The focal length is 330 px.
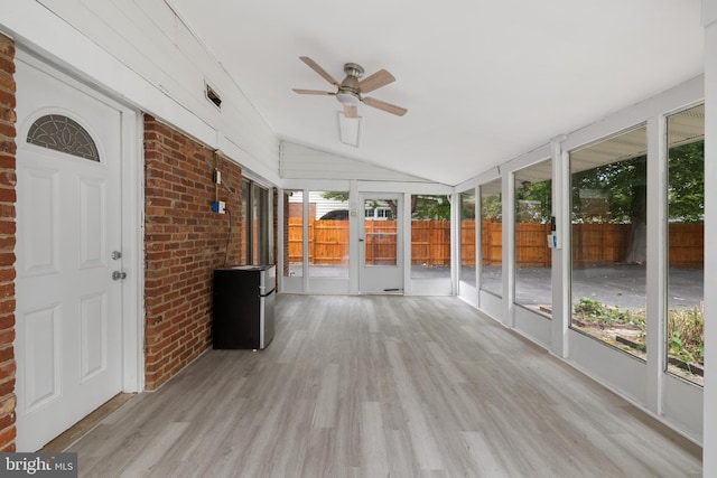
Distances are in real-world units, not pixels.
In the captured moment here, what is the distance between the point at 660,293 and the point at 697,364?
459 millimetres

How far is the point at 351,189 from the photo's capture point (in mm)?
6633

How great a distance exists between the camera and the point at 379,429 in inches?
81.8

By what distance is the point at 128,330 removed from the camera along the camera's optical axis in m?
2.47

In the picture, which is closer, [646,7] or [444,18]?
[646,7]

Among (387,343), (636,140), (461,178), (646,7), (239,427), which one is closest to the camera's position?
(646,7)

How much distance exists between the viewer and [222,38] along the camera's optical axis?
121 inches

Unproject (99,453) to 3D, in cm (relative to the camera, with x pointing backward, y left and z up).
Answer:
(-181, 141, -117)

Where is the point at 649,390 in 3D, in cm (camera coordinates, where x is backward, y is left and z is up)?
(-231, -202, -105)

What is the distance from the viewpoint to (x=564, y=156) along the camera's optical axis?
10.9 feet

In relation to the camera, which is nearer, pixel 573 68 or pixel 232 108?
pixel 573 68

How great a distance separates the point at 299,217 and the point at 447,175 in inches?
117

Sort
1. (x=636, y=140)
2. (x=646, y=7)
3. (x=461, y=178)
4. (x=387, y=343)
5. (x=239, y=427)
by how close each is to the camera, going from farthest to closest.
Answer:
(x=461, y=178), (x=387, y=343), (x=636, y=140), (x=239, y=427), (x=646, y=7)

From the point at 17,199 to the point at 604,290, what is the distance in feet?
13.7

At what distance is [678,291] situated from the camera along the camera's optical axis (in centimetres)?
222

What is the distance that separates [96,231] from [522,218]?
4300 millimetres

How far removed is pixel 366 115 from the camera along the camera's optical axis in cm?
415

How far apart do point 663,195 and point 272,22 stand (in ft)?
10.3

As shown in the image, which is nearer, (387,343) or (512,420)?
(512,420)

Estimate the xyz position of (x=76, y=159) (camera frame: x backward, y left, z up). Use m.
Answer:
(-2.08, 1.77, 0.50)

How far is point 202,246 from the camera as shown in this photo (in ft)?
10.7

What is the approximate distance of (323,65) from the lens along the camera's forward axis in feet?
10.2

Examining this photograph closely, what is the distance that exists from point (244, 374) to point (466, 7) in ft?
10.3
